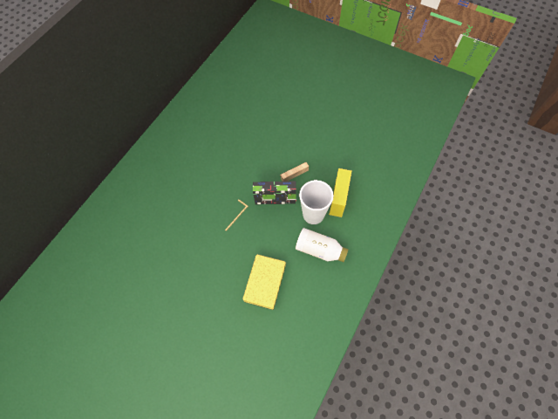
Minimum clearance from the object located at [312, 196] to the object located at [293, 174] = 8.0 centimetres
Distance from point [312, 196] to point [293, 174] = 8.6 centimetres
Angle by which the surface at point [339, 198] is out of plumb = 90 deg
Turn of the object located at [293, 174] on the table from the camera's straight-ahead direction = 64 deg
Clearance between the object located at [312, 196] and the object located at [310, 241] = 2.3 centimetres
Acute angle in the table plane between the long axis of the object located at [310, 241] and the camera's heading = 65 deg
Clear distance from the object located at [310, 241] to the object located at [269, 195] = 7.4 centimetres
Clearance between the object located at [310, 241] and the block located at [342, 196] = 6.4 centimetres
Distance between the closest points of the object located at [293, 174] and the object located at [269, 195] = 3.2 centimetres
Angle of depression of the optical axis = 66 deg
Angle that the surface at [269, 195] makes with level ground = 90 deg
